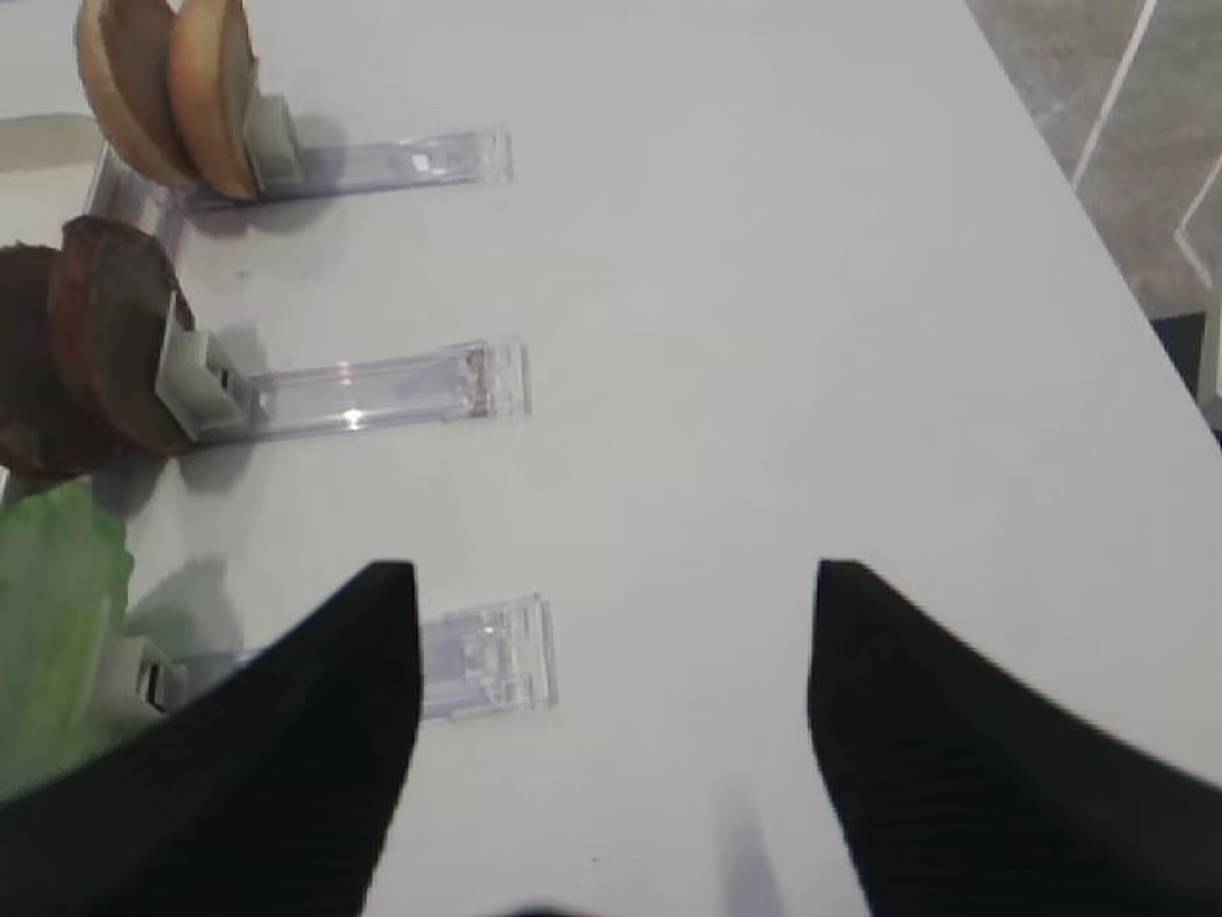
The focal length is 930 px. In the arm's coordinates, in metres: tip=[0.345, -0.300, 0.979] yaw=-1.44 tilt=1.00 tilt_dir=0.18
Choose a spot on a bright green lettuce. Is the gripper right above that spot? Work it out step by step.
Bright green lettuce: at (65, 562)
Where the gripper would land: (654, 900)
Gap right in the image ≈ -0.173 m
Gap up in the image ≈ 0.081 m
Image right, in the arm's axes = (cos(yaw), sin(yaw)) = (cos(-1.44), sin(-1.44)) = (0.130, -0.991)
Image up, in the arm's axes = (-sin(yaw), cos(yaw)) = (0.991, 0.130)
Move = gap right * image right + gap up * image up = -0.173 * (0.130, -0.991) + 0.081 * (0.991, 0.130) = (0.058, 0.182) m
Goal = tip + move = (0.345, -0.300) + (0.058, 0.182) = (0.403, -0.118) m
Length of the move = sqrt(0.058^2 + 0.182^2) = 0.191 m
Lined up (within 0.02 m)? 0.191 >= 0.02, so no
